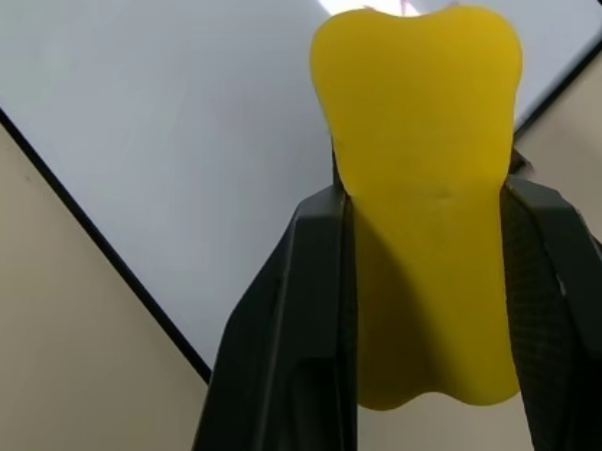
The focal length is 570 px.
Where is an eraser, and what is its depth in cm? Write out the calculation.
Pixel: (419, 235)
Edges: (415, 16), (425, 392)
Size in pixels = sqrt((425 - 415)**2 + (392 - 16)**2) = 376 px
Real size ~ 6.2 cm
Distance from the camera = focal length * real size / size in pixels = 570 * 6.2 / 376 = 9.4 cm
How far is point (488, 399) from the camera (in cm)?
9.1
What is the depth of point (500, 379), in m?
0.090
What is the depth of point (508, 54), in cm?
9.7
